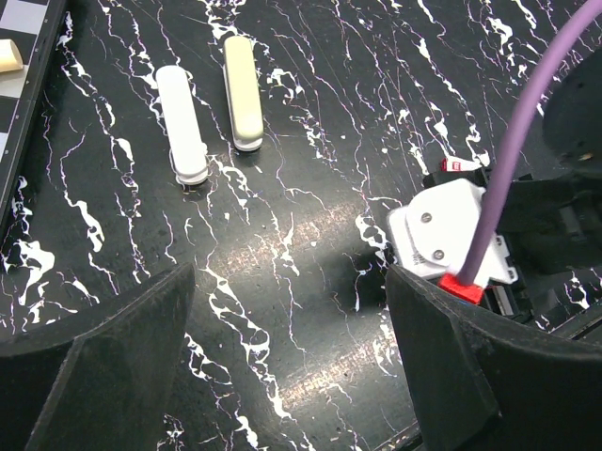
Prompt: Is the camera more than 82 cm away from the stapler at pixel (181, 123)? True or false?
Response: false

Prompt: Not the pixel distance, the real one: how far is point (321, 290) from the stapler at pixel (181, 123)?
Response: 20.5 cm

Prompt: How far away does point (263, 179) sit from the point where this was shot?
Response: 38.1 cm

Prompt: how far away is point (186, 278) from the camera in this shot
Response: 14.3 cm

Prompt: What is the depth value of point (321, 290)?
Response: 36.3 cm

